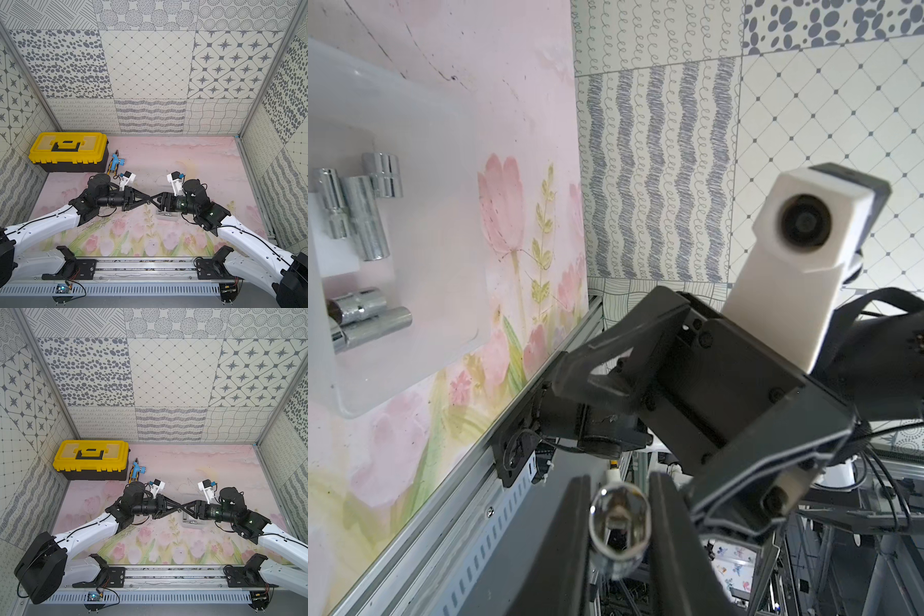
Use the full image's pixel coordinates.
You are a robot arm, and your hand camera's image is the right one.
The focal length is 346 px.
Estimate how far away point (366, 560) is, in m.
0.243
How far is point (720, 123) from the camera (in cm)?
58.7
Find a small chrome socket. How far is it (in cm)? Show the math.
Position in the image: (618, 521)
Opposite edges: (619, 481), (619, 579)
Size in pixels = 579 - 481 = 98 px
Physical size ≈ 2.2 cm
Depth = focal length × physical size / size in pixels = 346 × 2.2 / 98 = 7.8 cm
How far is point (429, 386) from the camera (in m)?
0.292
